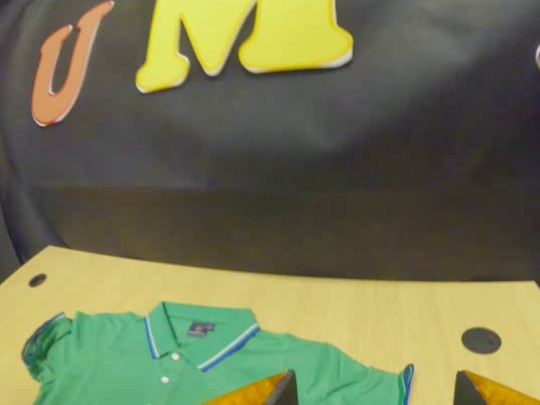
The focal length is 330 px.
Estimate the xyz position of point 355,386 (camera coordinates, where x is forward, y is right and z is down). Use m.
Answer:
(0.282, 0.076, 0.221)

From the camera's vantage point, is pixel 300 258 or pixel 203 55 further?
pixel 300 258

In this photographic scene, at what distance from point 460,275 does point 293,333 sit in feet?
0.918

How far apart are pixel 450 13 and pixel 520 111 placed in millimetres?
161

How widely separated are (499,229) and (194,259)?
0.505 meters

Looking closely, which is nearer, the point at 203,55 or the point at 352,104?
the point at 352,104

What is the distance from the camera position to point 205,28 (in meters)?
0.398

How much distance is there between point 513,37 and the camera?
0.804ft

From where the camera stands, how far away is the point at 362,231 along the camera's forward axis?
432 millimetres

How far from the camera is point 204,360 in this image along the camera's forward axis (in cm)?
34.3

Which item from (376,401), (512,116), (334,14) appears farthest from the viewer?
(334,14)

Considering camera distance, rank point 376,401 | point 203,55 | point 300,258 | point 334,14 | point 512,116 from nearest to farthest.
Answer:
point 376,401 < point 512,116 < point 334,14 < point 203,55 < point 300,258

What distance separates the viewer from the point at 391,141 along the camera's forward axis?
14.03 inches

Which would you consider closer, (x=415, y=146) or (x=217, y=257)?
(x=415, y=146)

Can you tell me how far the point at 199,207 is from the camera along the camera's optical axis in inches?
19.57

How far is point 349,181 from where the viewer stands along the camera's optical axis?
39.8 cm

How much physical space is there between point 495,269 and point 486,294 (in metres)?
0.050

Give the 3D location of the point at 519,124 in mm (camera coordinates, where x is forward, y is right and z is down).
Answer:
(288, 282, -119)

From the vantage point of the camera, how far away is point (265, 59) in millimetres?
381

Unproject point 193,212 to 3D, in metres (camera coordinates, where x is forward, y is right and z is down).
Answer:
(0.506, -0.123, 0.014)

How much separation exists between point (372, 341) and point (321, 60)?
39.4 centimetres

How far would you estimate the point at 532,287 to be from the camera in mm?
366

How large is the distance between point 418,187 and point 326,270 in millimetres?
212
